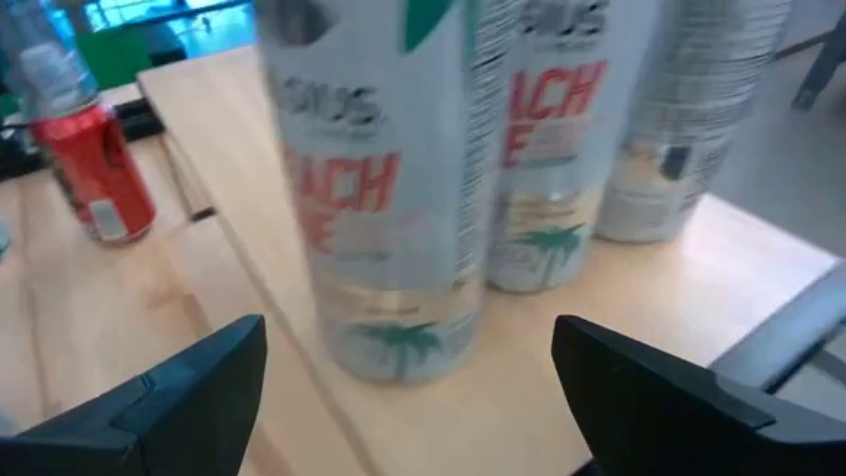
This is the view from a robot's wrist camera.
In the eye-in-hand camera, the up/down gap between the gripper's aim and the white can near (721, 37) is 7 cm up.
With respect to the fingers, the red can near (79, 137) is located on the left.
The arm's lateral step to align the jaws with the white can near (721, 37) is 9 cm right.
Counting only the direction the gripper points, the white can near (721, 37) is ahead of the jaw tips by 6 cm.
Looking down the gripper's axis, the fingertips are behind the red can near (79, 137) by 28 cm.
